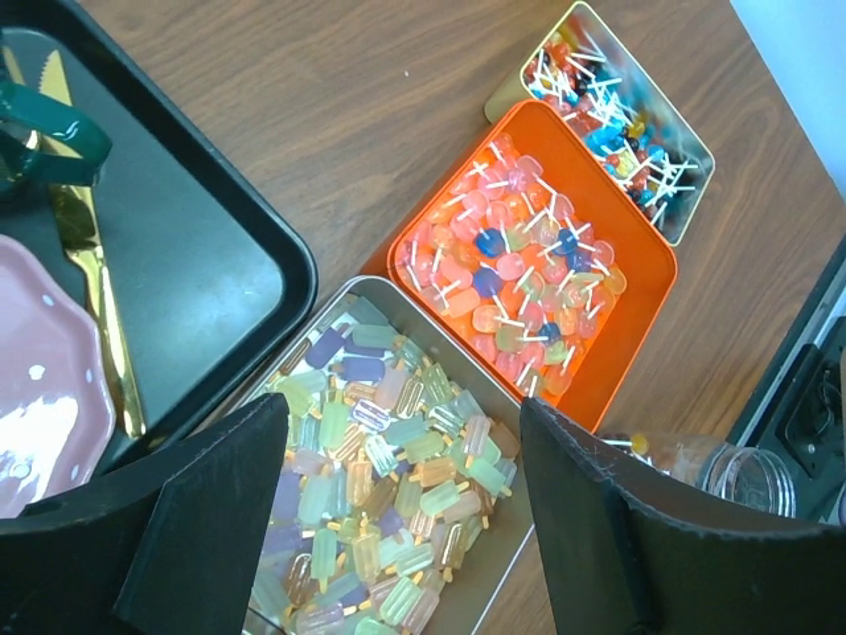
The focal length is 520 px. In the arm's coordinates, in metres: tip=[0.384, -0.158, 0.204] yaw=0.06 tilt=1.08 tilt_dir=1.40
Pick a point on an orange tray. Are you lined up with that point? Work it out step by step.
Orange tray: pixel (538, 132)
Where the gripper would land, going straight down: (297, 414)
Error right in the image ≈ 0.166 m
Error up in the image ≈ 0.211 m
Image right, in the arm's axes = (cos(yaw), sin(yaw)) = (cos(0.06), sin(0.06)) = (0.998, 0.060)
Image up, in the arm's axes = (-sin(yaw), cos(yaw)) = (-0.060, 0.998)
Move = error right * image right + error up * image up = 0.166 * (0.998, 0.060) + 0.211 * (-0.060, 0.998) = (0.153, 0.221) m
New position = tip + move = (0.384, -0.158) + (0.153, 0.221) = (0.537, 0.063) m
Length of the move = sqrt(0.153^2 + 0.221^2) = 0.269 m
Lined up (within 0.02 m)? 0.269 >= 0.02, so no
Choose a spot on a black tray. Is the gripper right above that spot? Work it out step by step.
Black tray: pixel (216, 278)
Where the gripper would land, going straight down: (297, 414)
Error right in the image ≈ -0.051 m
Error up in the image ≈ 0.080 m
Image right, in the arm's axes = (cos(yaw), sin(yaw)) = (cos(0.06), sin(0.06)) = (0.998, 0.060)
Image up, in the arm's axes = (-sin(yaw), cos(yaw)) = (-0.060, 0.998)
Move = error right * image right + error up * image up = -0.051 * (0.998, 0.060) + 0.080 * (-0.060, 0.998) = (-0.056, 0.077) m
New position = tip + move = (0.384, -0.158) + (-0.056, 0.077) = (0.328, -0.081) m
Length of the move = sqrt((-0.056)^2 + 0.077^2) = 0.095 m
Lined up (within 0.02 m)? 0.095 >= 0.02, so no
